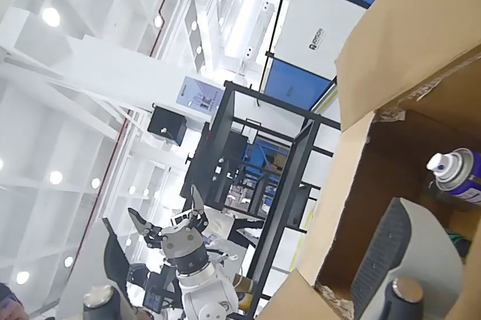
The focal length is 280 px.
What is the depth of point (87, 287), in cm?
8.6
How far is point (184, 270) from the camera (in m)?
0.502
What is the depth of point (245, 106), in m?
4.222
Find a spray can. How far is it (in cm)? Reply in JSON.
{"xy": [459, 169], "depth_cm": 24.4}
